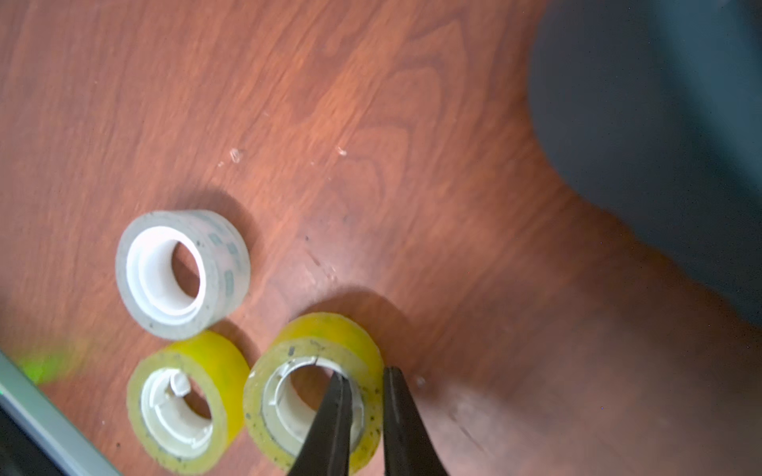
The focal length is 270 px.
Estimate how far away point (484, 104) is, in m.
0.09
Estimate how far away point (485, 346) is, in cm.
9.7
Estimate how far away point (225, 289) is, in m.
0.10
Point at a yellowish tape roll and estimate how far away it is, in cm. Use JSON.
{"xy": [186, 440], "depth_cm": 11.0}
